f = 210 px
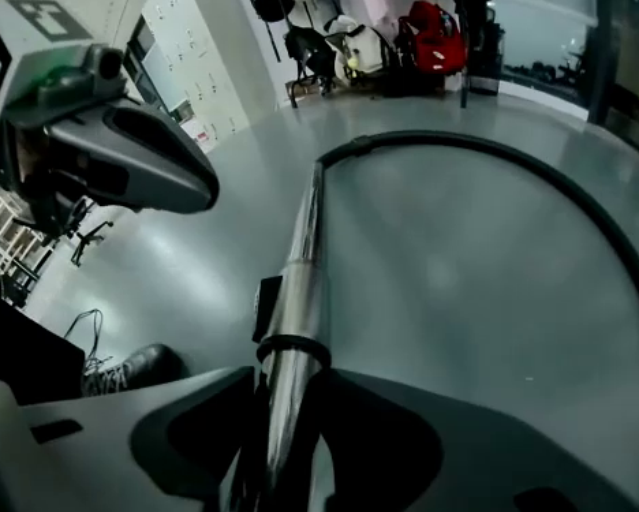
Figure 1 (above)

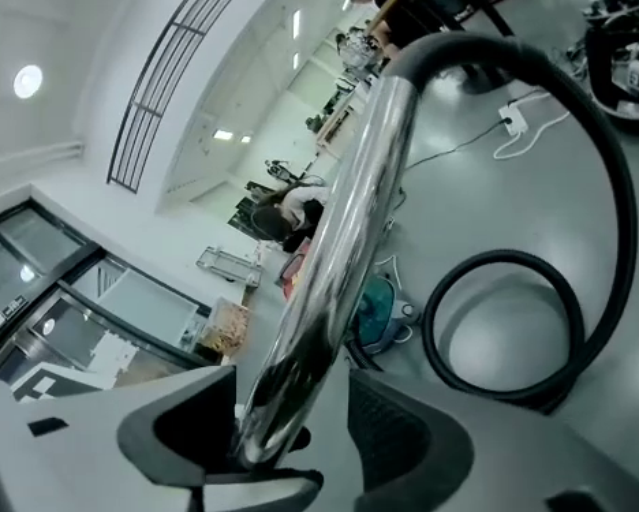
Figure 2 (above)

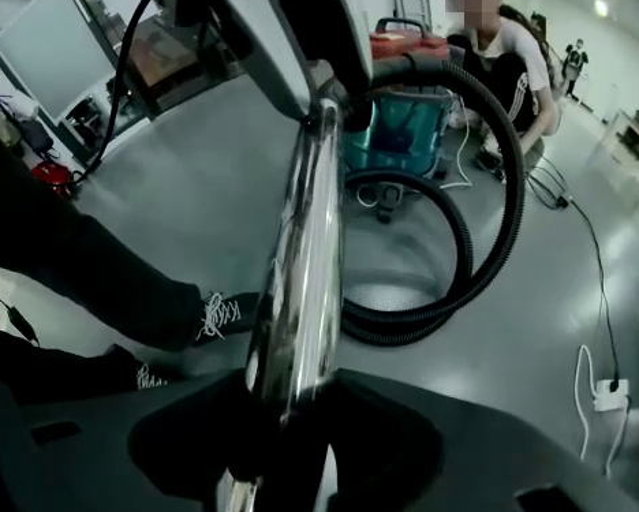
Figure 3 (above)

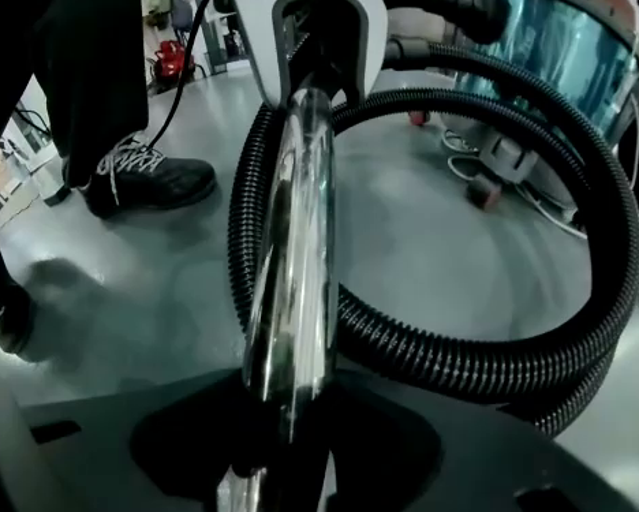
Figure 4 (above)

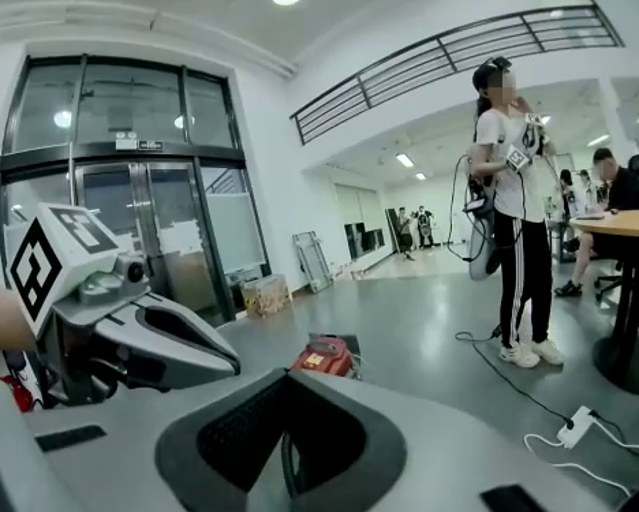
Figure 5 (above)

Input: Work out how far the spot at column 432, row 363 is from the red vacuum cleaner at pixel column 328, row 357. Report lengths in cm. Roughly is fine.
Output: 85
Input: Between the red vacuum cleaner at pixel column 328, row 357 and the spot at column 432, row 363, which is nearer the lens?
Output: red vacuum cleaner at pixel column 328, row 357
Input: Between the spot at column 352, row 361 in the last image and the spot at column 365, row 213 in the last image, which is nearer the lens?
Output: spot at column 352, row 361 in the last image
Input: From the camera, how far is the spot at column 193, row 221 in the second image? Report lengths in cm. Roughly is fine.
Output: 385
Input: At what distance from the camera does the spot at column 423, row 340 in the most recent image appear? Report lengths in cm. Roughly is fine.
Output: 148
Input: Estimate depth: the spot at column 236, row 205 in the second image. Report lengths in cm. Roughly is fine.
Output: 632
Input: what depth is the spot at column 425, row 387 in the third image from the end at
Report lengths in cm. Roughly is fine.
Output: 40
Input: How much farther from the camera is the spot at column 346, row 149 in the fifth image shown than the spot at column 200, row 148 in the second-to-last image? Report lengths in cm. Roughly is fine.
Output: 322
